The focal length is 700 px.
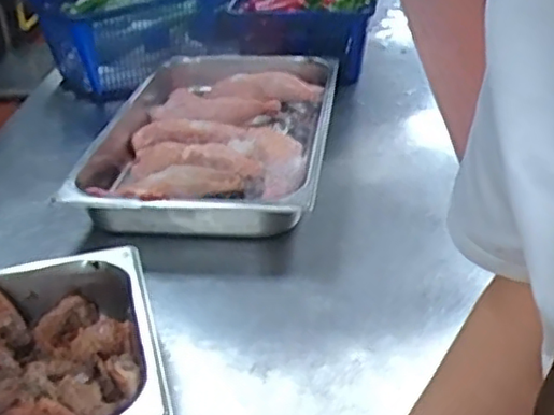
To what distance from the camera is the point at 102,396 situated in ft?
1.970

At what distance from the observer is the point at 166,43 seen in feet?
3.987

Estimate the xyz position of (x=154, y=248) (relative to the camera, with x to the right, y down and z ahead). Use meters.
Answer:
(-0.145, 0.049, 0.834)

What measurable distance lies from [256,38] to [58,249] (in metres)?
0.528

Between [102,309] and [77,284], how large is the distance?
37 mm

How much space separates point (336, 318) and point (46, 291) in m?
0.304

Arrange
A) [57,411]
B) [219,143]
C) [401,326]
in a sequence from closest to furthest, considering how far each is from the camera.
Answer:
[57,411], [401,326], [219,143]

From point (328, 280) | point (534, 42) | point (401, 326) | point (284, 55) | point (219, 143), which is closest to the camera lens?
point (534, 42)

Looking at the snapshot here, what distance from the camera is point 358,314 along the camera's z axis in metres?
0.741

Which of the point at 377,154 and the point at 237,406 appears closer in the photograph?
the point at 237,406

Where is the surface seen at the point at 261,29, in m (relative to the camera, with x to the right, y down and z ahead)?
(-0.026, -0.308, 1.219)

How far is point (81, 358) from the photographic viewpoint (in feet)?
2.173

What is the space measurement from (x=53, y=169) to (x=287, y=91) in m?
0.397

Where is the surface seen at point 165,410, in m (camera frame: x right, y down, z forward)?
(-0.089, 0.162, 0.563)

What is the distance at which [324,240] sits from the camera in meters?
0.863

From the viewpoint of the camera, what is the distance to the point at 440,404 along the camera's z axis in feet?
1.242

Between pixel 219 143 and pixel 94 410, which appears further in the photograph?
pixel 219 143

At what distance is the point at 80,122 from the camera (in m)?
1.190

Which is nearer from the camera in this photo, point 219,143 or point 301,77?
point 219,143

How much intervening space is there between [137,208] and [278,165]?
0.736 ft

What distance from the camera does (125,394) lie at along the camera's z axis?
0.603 m

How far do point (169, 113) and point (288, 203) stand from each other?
0.370 m

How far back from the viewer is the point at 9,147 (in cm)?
103.0
